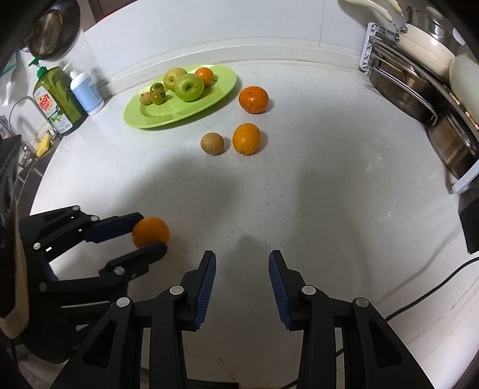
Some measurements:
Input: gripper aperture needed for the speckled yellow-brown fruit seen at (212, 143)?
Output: 2.7 cm
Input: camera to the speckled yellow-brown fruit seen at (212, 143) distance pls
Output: 19.7 cm
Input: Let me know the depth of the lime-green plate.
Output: 25.9 cm
